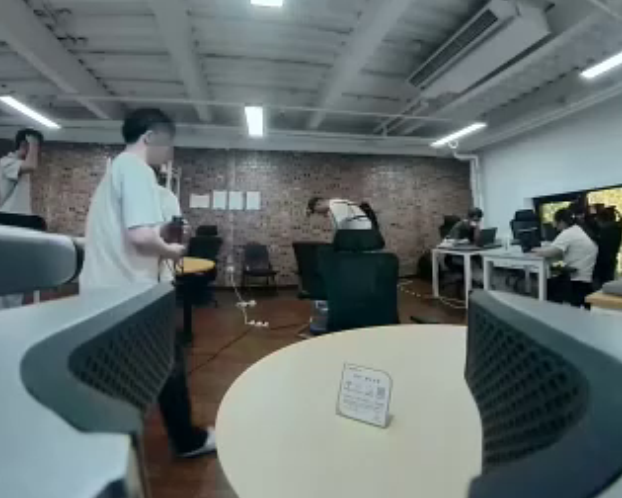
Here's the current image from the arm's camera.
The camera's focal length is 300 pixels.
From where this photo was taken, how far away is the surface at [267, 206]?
15.8 feet
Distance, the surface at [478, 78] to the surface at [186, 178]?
14.3 feet
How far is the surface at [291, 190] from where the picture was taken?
16.1 feet
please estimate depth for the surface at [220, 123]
14.5 feet
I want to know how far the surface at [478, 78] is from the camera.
8.2 feet
